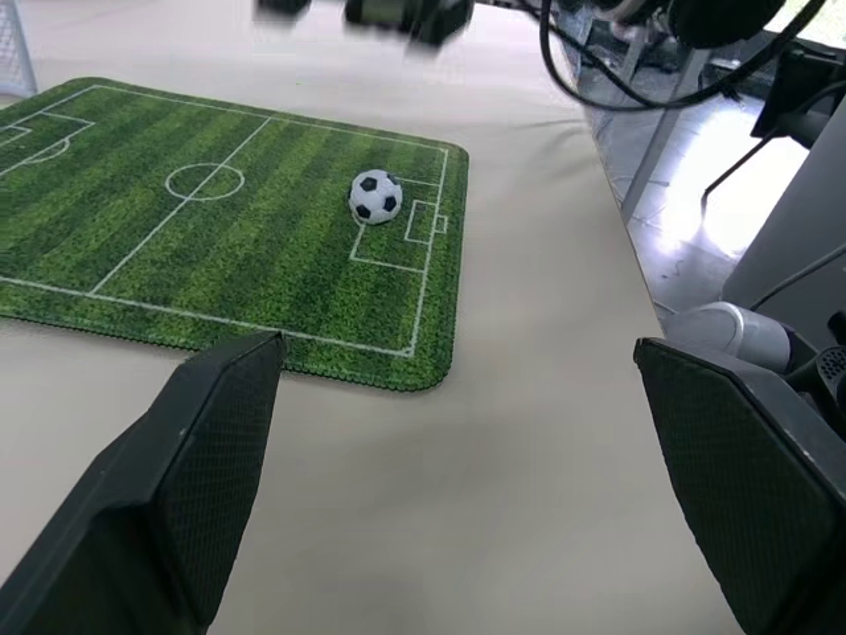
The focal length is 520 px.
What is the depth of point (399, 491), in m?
0.130
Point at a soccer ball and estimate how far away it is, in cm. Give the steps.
Location: (374, 191)
Edge pixels: (376, 169), (376, 224)
Span in pixels = 224 − 169 = 55 px
True span ≈ 2.2 cm
Depth = focal length × true span / span in pixels = 520 × 2.2 / 55 = 20.8 cm
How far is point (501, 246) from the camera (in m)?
0.228
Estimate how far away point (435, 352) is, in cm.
16.5
